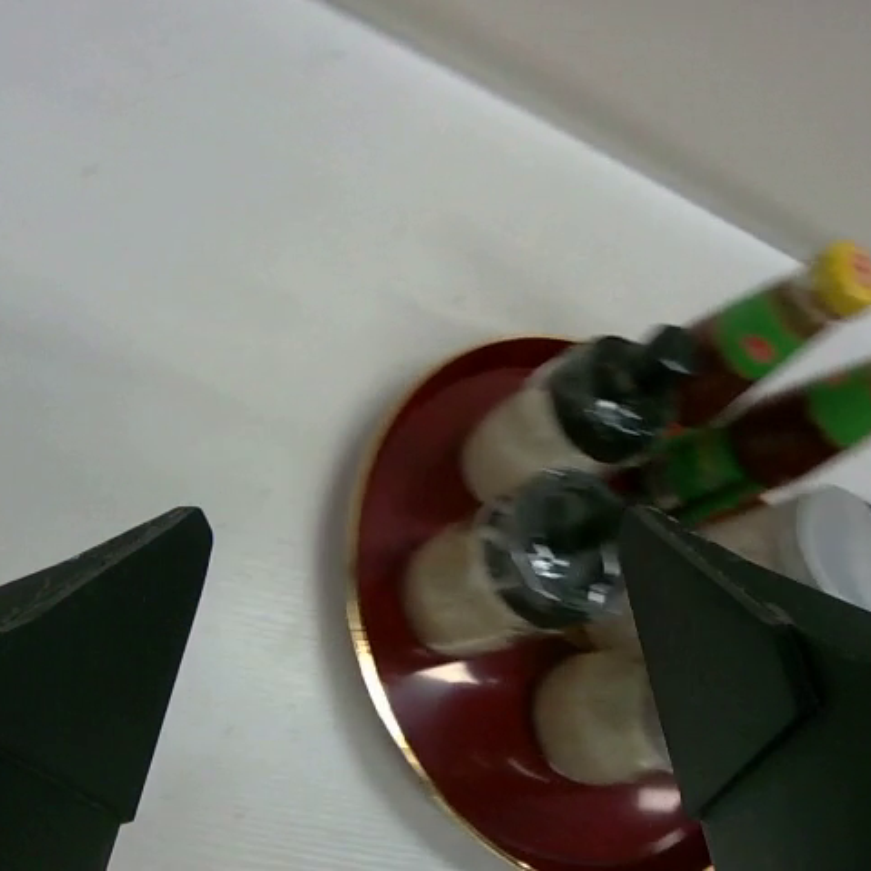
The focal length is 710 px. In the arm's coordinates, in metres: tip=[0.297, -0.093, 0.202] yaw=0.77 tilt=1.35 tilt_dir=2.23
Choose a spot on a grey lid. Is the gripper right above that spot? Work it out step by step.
Grey lid: at (850, 554)
Spot straight below the gripper: (218, 655)
Gap right in the image: about 0.210 m
Gap up in the image: about 0.033 m
Image right, in the arm's axes = (cos(yaw), sin(yaw)) = (cos(0.77), sin(0.77)) = (0.718, 0.696)
Image up, in the arm's axes = (-sin(yaw), cos(yaw)) = (-0.696, 0.718)
Move = gap right * image right + gap up * image up = 0.210 * (0.718, 0.696) + 0.033 * (-0.696, 0.718) = (0.128, 0.170) m
New position = tip + move = (0.297, -0.093) + (0.128, 0.170) = (0.425, 0.077) m
Distance to move = sqrt(0.128^2 + 0.170^2) = 0.213 m
Lined up (within 0.02 m)? 0.213 >= 0.02, so no
